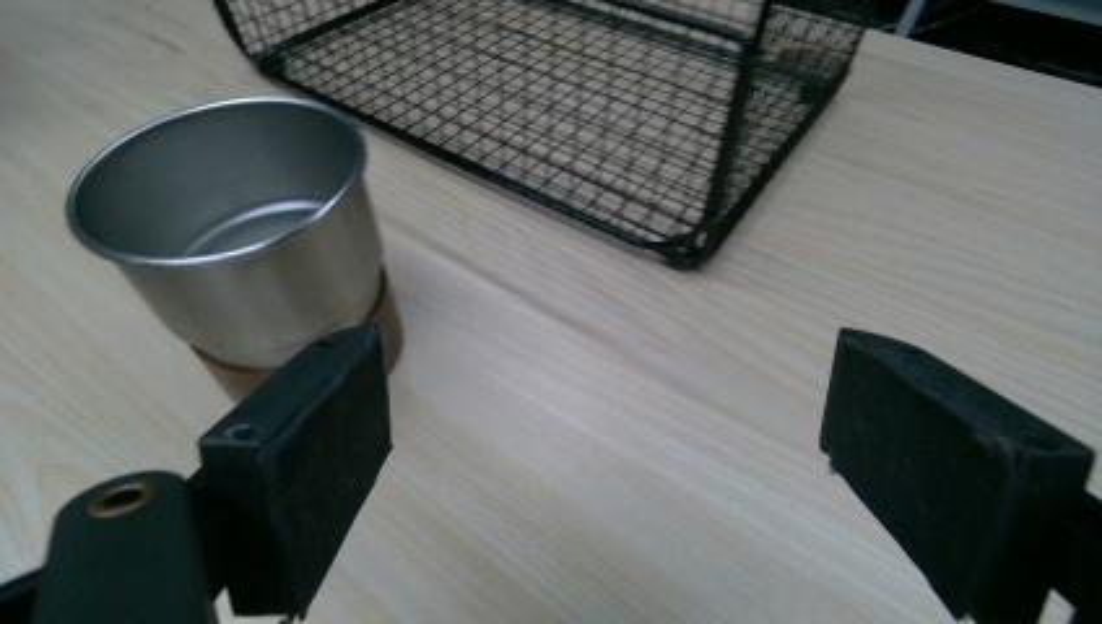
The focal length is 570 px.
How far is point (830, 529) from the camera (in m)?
0.178
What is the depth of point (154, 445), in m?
0.194
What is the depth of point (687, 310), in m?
0.237
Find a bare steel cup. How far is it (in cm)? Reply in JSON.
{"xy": [219, 204], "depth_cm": 19.9}
